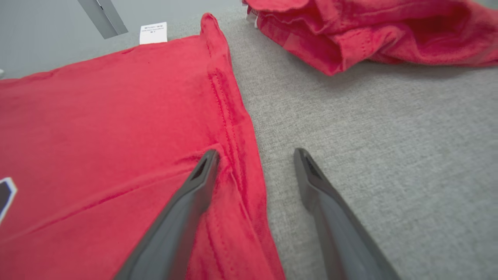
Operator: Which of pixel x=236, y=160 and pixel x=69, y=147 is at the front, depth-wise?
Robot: pixel x=236, y=160
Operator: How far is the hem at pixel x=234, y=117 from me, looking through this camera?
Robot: roughly 11.8 centimeters
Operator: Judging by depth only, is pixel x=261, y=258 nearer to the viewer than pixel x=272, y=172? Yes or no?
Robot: yes
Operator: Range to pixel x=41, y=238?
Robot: roughly 8.7 centimeters
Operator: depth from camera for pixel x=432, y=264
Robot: roughly 6.7 centimeters
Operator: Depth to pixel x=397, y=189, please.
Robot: roughly 8.4 centimeters
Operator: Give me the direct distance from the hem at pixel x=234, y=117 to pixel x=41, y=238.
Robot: roughly 11.6 centimeters
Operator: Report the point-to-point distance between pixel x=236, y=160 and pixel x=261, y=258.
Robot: roughly 4.6 centimeters
